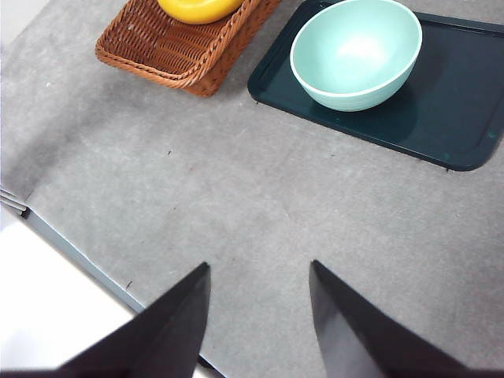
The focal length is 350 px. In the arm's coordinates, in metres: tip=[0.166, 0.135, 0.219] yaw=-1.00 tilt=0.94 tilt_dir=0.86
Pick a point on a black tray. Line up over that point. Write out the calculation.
Black tray: pixel (443, 120)
Going straight down, the gripper lands at: (347, 339)
Gap right in the image: about 0.112 m
Gap up in the image: about 0.185 m
Image right, in the arm's axes = (cos(yaw), sin(yaw)) = (cos(-1.00), sin(-1.00)) = (0.540, -0.841)
Image up, in the arm's axes = (-sin(yaw), cos(yaw)) = (0.841, 0.540)
Move = gap right * image right + gap up * image up = 0.112 * (0.540, -0.841) + 0.185 * (0.841, 0.540) = (0.216, 0.006) m
Target = tip + move = (0.166, 0.135) + (0.216, 0.006) = (0.382, 0.141) m
Distance to move = sqrt(0.216^2 + 0.006^2) = 0.216 m
Lined up before moving (within 0.02 m)? 0.216 >= 0.02, so no
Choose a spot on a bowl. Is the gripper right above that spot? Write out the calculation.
Bowl: pixel (354, 54)
Going straight down, the gripper lands at: (347, 339)
Gap right in the image: about 0.044 m
Gap up in the image: about 0.282 m
Image right, in the arm's axes = (cos(yaw), sin(yaw)) = (cos(-1.00), sin(-1.00)) = (0.540, -0.841)
Image up, in the arm's axes = (-sin(yaw), cos(yaw)) = (0.841, 0.540)
Move = gap right * image right + gap up * image up = 0.044 * (0.540, -0.841) + 0.282 * (0.841, 0.540) = (0.261, 0.115) m
Target = tip + move = (0.166, 0.135) + (0.261, 0.115) = (0.427, 0.250) m
Distance to move = sqrt(0.261^2 + 0.115^2) = 0.285 m
Lined up (within 0.02 m)? 0.285 >= 0.02, so no
